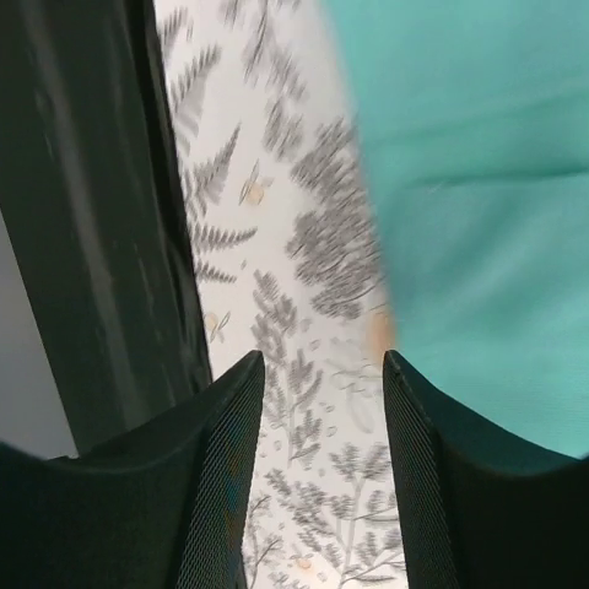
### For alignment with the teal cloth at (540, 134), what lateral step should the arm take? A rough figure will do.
Right 7 centimetres

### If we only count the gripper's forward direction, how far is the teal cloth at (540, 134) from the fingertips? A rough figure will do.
6 centimetres

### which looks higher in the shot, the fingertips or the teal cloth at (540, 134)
The teal cloth at (540, 134)

